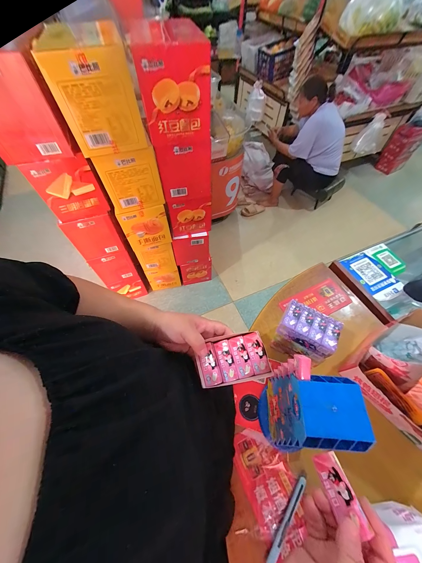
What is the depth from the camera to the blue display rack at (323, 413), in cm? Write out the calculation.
Edges: (257, 413), (368, 413)
Actual span parallel to the image plane: about 19.8 cm
Apparent span = 368 - 257 = 111 px
Focal length: about 210 px
Distance = focal length * actual span / apparent span = 210 * 19.8 / 111 = 37.5 cm
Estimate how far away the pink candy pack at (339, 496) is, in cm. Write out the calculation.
Edges: (321, 452), (364, 542)
Actual span parallel to the image plane: about 11.0 cm
Apparent span = sqrt((364 - 321)^2 + (542 - 452)^2) = 100 px
Distance = focal length * actual span / apparent span = 210 * 11.0 / 100 = 23.1 cm
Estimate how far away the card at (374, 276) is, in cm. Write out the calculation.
Edges: (348, 257), (394, 296)
Actual span parallel to the image plane: about 19.3 cm
Apparent span = sqrt((394 - 348)^2 + (296 - 257)^2) = 60 px
Distance = focal length * actual span / apparent span = 210 * 19.3 / 60 = 67.5 cm
